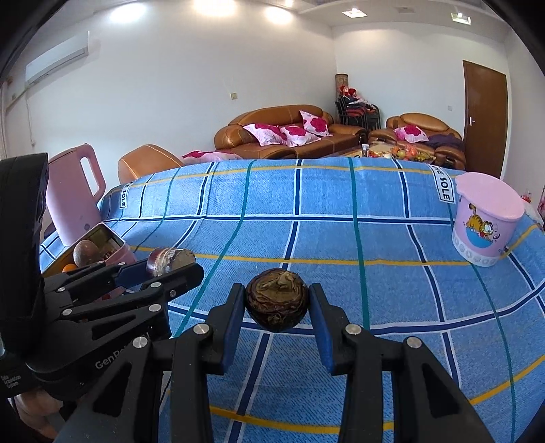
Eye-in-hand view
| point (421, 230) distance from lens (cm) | 22.8 |
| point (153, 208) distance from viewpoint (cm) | 35.0 |
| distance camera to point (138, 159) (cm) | 102.0 |
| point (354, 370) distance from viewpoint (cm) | 5.4 |
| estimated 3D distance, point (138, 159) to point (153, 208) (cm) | 98.6 |
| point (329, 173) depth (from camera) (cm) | 28.1 |
